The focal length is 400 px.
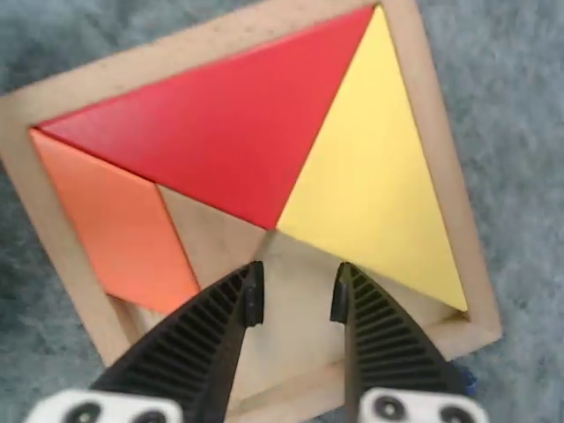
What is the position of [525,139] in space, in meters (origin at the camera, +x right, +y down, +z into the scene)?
(0.077, -0.024, 0.131)

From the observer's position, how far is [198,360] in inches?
3.44

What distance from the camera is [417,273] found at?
0.131 m

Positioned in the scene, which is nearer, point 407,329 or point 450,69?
point 407,329

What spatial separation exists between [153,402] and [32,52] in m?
0.101

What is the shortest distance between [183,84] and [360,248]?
74 millimetres

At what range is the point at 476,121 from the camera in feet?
0.422

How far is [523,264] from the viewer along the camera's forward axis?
139mm

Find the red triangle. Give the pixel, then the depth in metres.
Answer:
[212, 132], 0.121 metres

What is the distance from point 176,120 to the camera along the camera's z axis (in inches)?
4.72

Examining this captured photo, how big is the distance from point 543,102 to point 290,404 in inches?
5.13

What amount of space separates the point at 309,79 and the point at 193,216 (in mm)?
55

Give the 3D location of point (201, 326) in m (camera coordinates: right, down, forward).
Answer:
(-0.022, 0.028, 0.096)

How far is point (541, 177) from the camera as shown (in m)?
0.134

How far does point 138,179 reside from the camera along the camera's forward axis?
0.398ft

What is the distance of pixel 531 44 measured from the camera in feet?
0.414

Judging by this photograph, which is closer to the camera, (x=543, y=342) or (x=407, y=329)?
(x=407, y=329)

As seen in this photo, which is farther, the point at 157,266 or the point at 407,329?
the point at 157,266
